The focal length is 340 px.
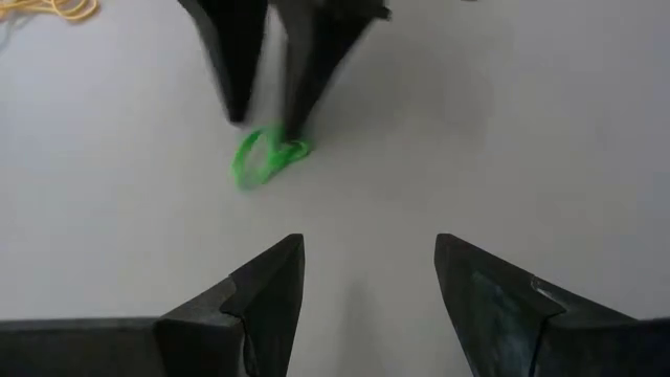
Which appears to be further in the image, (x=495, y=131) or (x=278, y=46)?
(x=278, y=46)

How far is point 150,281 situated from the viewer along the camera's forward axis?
0.165 m

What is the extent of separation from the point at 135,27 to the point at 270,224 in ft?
0.667

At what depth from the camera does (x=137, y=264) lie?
16.9 centimetres

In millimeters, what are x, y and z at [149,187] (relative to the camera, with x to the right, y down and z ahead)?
(-106, -2, 189)

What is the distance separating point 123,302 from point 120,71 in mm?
163

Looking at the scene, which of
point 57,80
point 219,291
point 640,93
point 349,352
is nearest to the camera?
point 219,291

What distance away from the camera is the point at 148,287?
0.163 metres

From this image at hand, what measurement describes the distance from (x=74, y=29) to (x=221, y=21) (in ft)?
0.614

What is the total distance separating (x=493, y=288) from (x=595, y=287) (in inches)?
4.09

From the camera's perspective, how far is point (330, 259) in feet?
0.524

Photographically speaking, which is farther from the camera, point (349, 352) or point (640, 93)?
point (640, 93)

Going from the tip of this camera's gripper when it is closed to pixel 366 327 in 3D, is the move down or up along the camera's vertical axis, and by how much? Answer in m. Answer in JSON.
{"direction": "down", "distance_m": 0.039}

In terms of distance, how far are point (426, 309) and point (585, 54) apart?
0.176 metres

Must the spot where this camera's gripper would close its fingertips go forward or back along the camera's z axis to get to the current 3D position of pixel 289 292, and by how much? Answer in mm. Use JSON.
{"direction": "back", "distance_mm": 23}

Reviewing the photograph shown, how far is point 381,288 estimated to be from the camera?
151mm

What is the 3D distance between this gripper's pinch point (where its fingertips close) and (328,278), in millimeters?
52

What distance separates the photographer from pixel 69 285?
6.63 inches

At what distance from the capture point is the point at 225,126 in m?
0.202

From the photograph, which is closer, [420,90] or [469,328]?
[469,328]

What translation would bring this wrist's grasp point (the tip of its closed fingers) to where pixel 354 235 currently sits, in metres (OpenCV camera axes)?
(-0.002, 0.001, 0.054)

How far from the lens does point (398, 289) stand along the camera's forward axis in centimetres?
15.0

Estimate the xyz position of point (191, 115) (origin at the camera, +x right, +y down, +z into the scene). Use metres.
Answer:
(-0.091, -0.047, 0.209)

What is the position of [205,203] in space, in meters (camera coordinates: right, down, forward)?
(-0.070, 0.006, 0.180)

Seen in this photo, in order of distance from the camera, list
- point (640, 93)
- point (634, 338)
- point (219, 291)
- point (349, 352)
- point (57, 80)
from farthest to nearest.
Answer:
point (57, 80) → point (640, 93) → point (349, 352) → point (219, 291) → point (634, 338)

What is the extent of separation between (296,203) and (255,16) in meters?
0.100

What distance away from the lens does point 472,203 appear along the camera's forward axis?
16.4 centimetres
